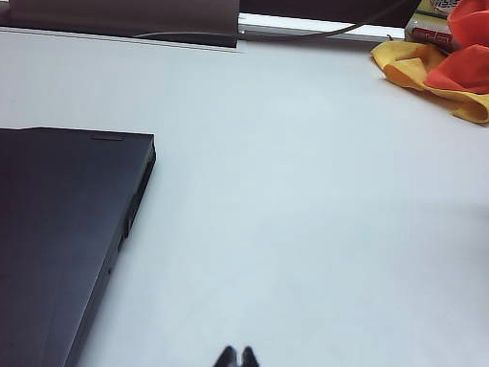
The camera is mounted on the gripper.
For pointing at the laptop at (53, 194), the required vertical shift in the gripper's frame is down.
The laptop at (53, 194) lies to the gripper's left.
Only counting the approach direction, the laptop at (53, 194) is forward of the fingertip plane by 7.2 inches.
